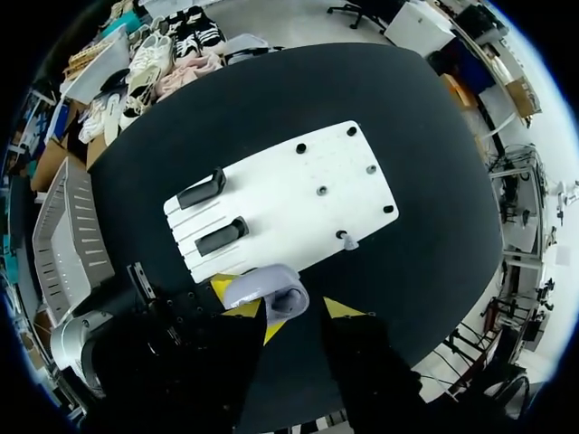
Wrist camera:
<question>what's the real distance the surface at (x=440, y=119) to the surface at (x=204, y=232)
Report lengths in cm.</question>
<answer>Roughly 49.4 centimeters in a straight line.</answer>
<question>What is the distance between the camera and the surface at (x=256, y=212) in cm?</question>
<answer>Somewhere near 23.0 centimeters.</answer>
<question>What's the depth of the surface at (x=323, y=139) in this frame in cm?</question>
<answer>Maybe 23.6 centimeters.</answer>
